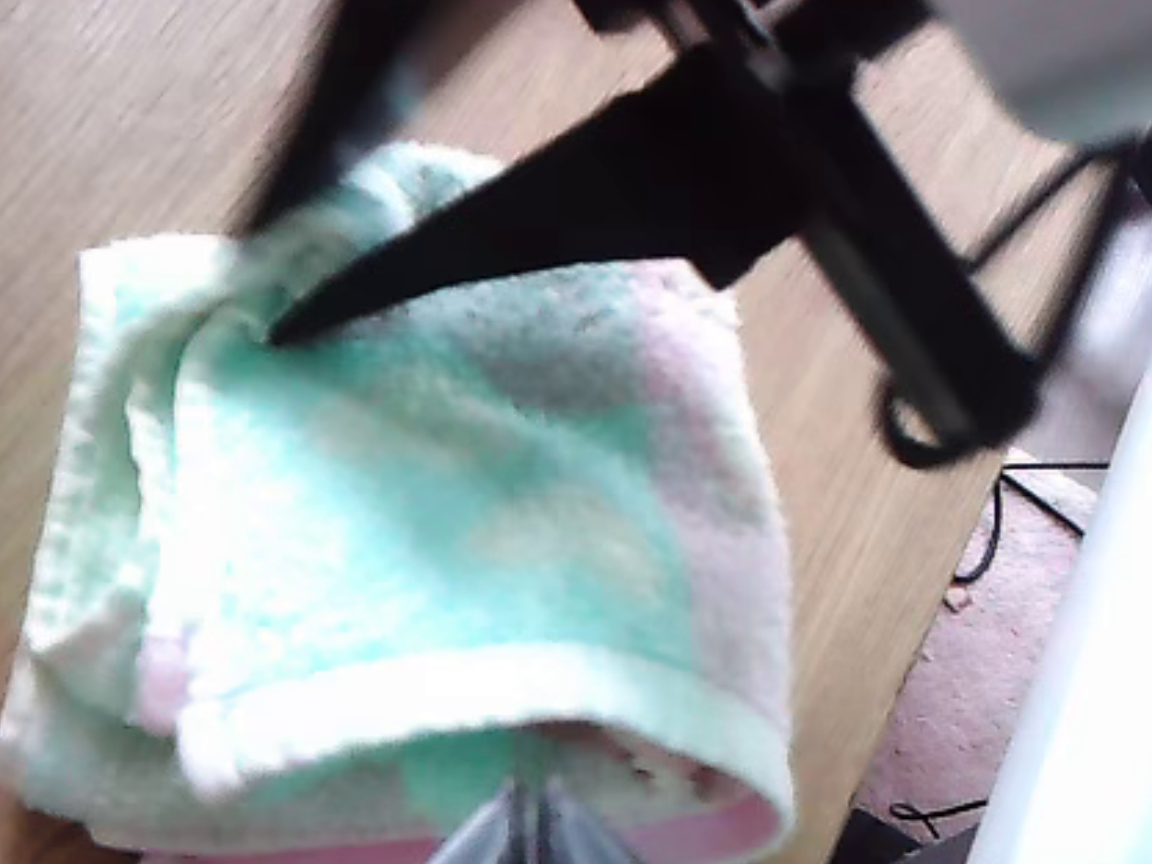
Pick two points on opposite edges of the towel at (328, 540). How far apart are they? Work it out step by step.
Physical size ≈ 12.1 cm
Edges: (33, 581), (769, 479)
Apparent size = sqrt((769 - 33)^2 + (581 - 479)^2) = 743 px
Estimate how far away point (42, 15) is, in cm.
26.6
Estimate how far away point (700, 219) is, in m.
0.171
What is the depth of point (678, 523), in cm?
20.2
